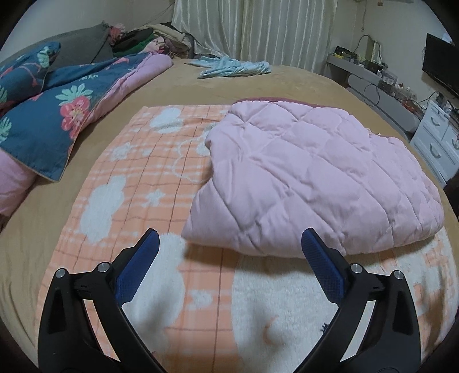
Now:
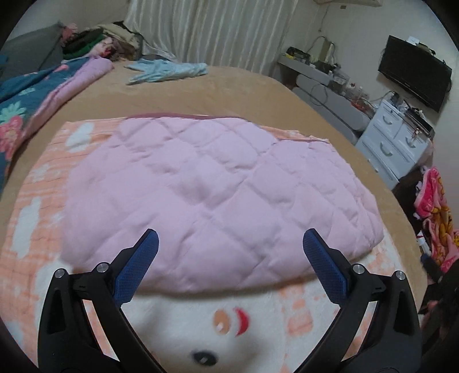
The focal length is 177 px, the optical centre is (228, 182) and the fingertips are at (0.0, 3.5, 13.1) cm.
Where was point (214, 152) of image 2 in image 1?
[343, 135]
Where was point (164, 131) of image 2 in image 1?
[287, 113]
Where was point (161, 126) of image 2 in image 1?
[283, 109]
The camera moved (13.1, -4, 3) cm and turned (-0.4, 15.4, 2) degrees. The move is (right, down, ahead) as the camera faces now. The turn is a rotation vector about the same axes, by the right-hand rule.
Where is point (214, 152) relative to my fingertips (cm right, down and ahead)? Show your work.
Match in image 1: (343, 135)
Lens distortion: too large to triangulate
Depth by eye: about 24.6 cm
Right of the camera: about -2.1 cm
Down from the camera: about -4.2 cm
From the fingertips = (right, down, depth) - fingertips = (-2.1, -4.2, 24.6) - (0.0, 3.5, 13.1) = (-2.1, -7.7, 11.5) cm
If I closed now, would that point be between the fingertips? no
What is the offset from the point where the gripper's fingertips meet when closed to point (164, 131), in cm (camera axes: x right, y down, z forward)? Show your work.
Match in image 1: (287, 113)
Lens distortion: too large to triangulate
Depth by eye: about 27.7 cm
Right of the camera: about -11.0 cm
Down from the camera: about -8.7 cm
From the fingertips = (right, down, depth) - fingertips = (-11.0, -8.7, 27.7) - (0.0, 3.5, 13.1) = (-11.0, -12.2, 14.6) cm
If I closed now, would that point be between the fingertips? no
